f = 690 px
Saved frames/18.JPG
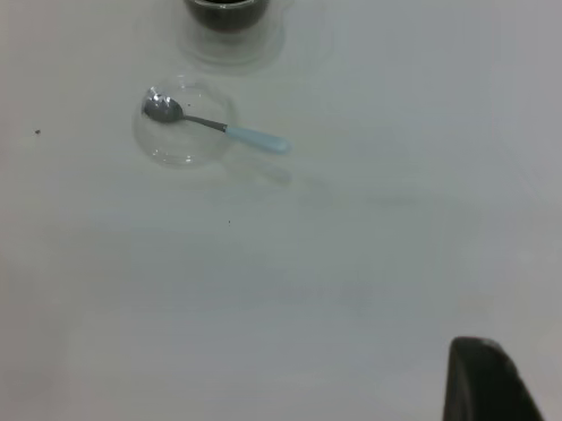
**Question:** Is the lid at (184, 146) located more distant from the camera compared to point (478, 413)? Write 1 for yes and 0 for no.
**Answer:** 1

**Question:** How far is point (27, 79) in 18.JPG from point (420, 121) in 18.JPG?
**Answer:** 13.5 inches

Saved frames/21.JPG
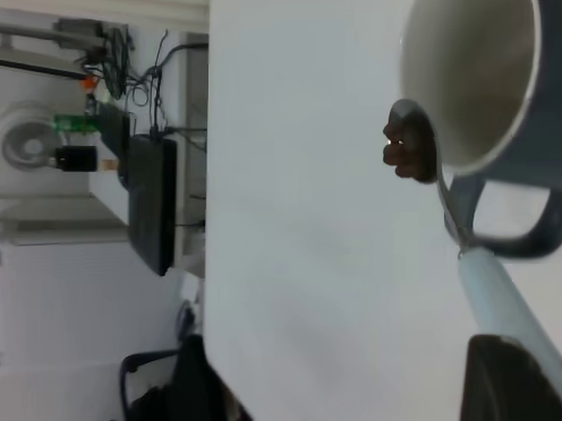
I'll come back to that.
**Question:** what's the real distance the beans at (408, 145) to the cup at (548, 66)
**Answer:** 1.8 inches

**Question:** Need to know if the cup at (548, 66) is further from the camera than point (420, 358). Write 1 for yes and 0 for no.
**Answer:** 0

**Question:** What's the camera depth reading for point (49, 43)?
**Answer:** 78.9 inches

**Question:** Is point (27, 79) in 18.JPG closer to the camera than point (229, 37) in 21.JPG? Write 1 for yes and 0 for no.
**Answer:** 1

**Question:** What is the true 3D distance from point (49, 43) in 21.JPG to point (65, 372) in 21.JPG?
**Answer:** 57.9 inches

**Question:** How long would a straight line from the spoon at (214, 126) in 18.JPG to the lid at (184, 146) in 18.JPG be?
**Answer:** 1.3 inches

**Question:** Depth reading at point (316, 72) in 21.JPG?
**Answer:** 21.0 inches

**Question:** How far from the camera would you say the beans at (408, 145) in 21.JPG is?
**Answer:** 8.0 inches

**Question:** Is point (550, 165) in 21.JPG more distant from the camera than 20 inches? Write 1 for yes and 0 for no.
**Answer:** 0

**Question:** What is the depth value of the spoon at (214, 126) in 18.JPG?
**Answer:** 22.8 inches

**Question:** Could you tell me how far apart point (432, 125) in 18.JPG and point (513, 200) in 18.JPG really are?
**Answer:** 3.6 inches

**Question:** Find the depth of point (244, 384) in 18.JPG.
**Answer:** 18.5 inches

